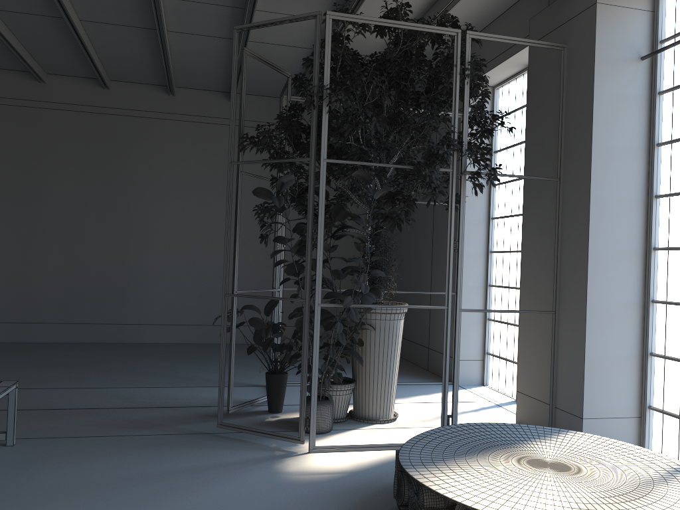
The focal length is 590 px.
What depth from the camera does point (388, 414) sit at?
18.0 ft

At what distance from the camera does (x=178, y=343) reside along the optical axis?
9.92 m

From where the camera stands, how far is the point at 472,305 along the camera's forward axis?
7.37m

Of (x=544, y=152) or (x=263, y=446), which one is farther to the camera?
(x=544, y=152)

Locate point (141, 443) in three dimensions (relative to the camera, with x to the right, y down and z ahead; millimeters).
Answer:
(-1544, 1467, 4571)

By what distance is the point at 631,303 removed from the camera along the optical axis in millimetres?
4742

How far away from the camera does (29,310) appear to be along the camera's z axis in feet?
30.9

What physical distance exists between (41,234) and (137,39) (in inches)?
144

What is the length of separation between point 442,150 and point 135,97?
6.91 metres

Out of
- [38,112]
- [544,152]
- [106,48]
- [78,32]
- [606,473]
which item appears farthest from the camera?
[38,112]

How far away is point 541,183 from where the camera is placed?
5335mm

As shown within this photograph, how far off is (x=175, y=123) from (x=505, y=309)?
6.27 m

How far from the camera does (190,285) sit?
9.99 meters

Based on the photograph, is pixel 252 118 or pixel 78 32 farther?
pixel 252 118

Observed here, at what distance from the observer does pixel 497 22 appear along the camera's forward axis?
6701 millimetres

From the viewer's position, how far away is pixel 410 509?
3.17 meters

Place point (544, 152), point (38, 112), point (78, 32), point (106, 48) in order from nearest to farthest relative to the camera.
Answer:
point (544, 152), point (78, 32), point (106, 48), point (38, 112)

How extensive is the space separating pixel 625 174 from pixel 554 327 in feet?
4.49

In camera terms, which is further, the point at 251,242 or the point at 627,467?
the point at 251,242

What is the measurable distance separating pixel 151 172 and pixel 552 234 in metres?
6.98

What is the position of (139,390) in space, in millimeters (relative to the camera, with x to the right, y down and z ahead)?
(-2162, 1466, 6359)

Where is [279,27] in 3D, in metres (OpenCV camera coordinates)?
(-0.75, -2.79, 7.24)

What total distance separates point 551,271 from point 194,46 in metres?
5.64
